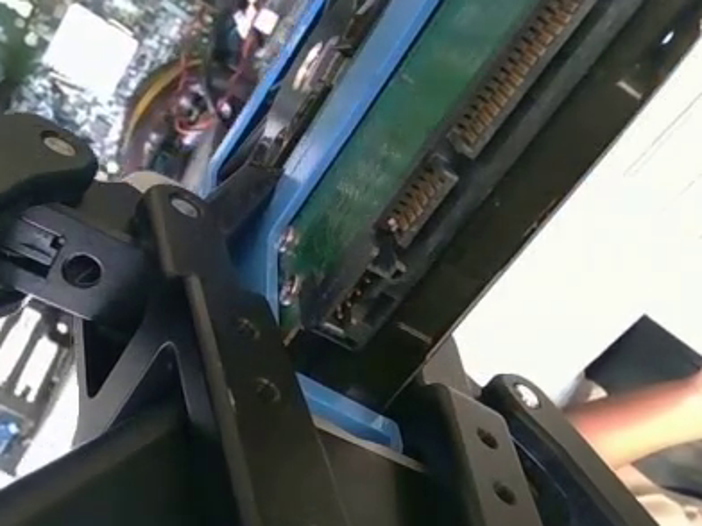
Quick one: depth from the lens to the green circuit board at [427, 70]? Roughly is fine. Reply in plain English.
The depth is 11 cm.

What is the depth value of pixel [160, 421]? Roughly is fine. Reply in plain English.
The depth is 8 cm.

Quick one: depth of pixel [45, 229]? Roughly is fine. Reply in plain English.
About 10 cm from the camera.

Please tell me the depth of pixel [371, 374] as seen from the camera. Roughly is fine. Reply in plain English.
The depth is 11 cm.

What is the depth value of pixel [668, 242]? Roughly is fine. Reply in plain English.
59 cm.

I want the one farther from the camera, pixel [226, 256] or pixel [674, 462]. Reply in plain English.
Looks like pixel [674, 462].

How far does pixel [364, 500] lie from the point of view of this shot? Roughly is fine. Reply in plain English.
9 cm, roughly.

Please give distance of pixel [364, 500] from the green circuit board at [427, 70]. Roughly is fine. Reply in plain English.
That's roughly 7 cm.

